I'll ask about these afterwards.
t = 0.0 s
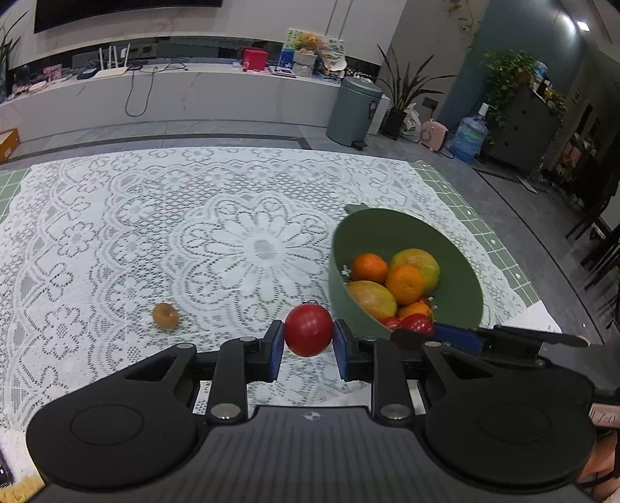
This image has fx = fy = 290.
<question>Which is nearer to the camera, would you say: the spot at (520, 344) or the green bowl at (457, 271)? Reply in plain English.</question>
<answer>Of the green bowl at (457, 271) and the spot at (520, 344), the one nearer the lens is the spot at (520, 344).</answer>
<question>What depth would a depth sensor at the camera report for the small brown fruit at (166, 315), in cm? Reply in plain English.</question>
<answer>As far as I can tell, the small brown fruit at (166, 315) is 25.9 centimeters from the camera.</answer>
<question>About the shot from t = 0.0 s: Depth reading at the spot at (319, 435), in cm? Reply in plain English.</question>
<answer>The camera sees the spot at (319, 435) at a depth of 5.3 centimeters.</answer>
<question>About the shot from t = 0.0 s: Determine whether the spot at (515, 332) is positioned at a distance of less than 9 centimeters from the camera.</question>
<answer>No.</answer>
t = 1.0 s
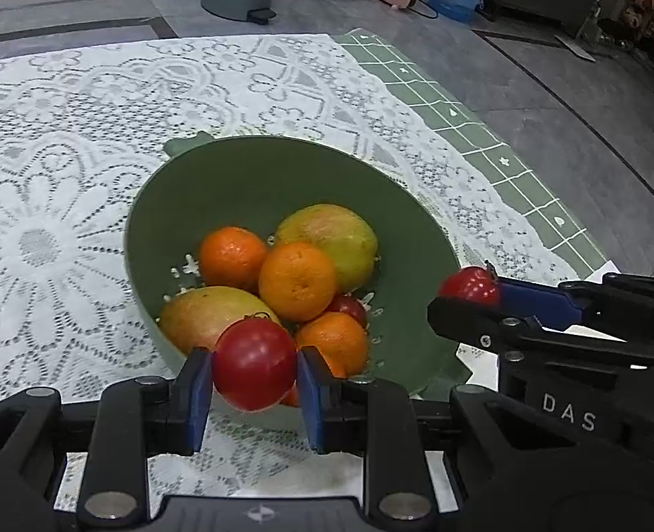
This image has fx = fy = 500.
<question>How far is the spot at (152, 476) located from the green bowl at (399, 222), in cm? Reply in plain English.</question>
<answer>The direct distance between the spot at (152, 476) and the green bowl at (399, 222) works out to 22.7 centimeters.</answer>
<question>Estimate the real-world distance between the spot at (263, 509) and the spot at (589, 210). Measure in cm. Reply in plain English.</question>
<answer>The estimated distance from the spot at (589, 210) to the spot at (263, 509) is 168.3 centimeters.</answer>
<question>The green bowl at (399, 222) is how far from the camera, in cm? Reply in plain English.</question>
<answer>In this image, the depth of the green bowl at (399, 222) is roughly 34.4 centimeters.</answer>
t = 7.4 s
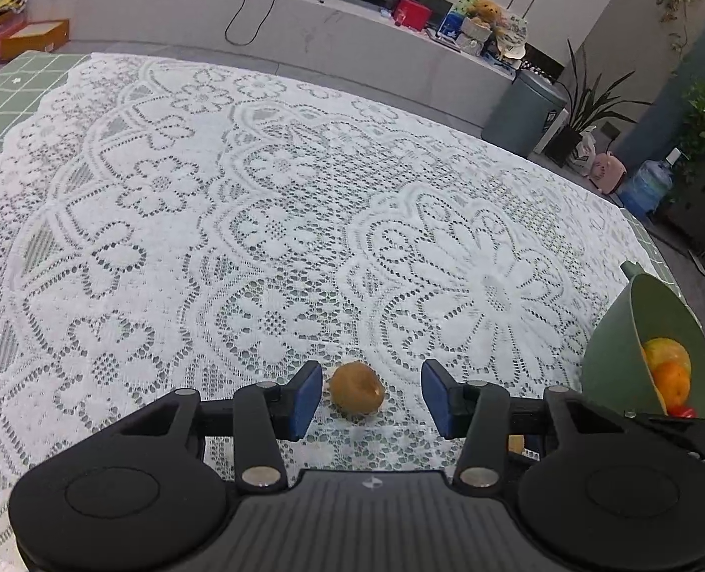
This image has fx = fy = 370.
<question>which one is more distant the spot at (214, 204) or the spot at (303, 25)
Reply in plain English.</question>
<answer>Of the spot at (214, 204) and the spot at (303, 25), the camera is farther from the spot at (303, 25).</answer>
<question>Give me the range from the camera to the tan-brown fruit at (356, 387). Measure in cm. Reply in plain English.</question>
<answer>From where the picture was taken, the tan-brown fruit at (356, 387) is about 18.0 centimeters away.</answer>
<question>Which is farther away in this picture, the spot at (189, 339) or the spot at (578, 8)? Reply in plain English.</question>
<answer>Of the two, the spot at (189, 339) and the spot at (578, 8), the farther is the spot at (578, 8).</answer>
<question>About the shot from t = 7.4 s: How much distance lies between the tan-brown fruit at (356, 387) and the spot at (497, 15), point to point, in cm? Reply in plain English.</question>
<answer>Straight-line distance, the tan-brown fruit at (356, 387) to the spot at (497, 15): 191.8 centimeters.</answer>
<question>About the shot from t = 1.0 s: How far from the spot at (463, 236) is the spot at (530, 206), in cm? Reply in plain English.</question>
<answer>As the crow flies, the spot at (530, 206) to the spot at (463, 236) is 13.6 centimeters.</answer>
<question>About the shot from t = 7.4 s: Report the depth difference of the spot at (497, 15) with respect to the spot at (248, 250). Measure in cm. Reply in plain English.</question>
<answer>The extra depth of the spot at (497, 15) over the spot at (248, 250) is 111.0 centimeters.</answer>
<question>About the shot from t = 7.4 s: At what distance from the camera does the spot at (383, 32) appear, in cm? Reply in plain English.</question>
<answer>The depth of the spot at (383, 32) is 129.0 centimeters.</answer>
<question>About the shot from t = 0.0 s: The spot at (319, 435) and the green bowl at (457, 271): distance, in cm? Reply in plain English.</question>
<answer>The vector from the spot at (319, 435) to the green bowl at (457, 271) has a length of 36.0 centimeters.</answer>
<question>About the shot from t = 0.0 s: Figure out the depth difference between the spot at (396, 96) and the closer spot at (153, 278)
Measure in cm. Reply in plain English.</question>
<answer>The camera's distance to the spot at (396, 96) is greater than its distance to the spot at (153, 278) by 153.9 centimeters.</answer>
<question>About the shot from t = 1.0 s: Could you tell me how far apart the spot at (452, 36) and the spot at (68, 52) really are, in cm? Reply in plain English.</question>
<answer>Measured point to point, the spot at (452, 36) and the spot at (68, 52) are 205.2 centimeters apart.</answer>
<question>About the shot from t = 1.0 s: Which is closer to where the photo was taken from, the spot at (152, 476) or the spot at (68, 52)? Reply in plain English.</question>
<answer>In the depth comparison of the spot at (152, 476) and the spot at (68, 52), the closer one is the spot at (152, 476).</answer>
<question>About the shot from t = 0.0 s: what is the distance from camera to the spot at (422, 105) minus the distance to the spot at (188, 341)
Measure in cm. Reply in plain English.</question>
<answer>The offset in depth of the spot at (422, 105) relative to the spot at (188, 341) is 187.6 centimeters.</answer>
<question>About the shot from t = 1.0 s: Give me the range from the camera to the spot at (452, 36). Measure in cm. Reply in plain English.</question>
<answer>As far as I can tell, the spot at (452, 36) is 212.4 centimeters from the camera.</answer>
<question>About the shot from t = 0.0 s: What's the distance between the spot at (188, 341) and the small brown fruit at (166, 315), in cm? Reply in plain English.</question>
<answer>Going straight from the spot at (188, 341) to the small brown fruit at (166, 315) covers 3.5 centimeters.</answer>
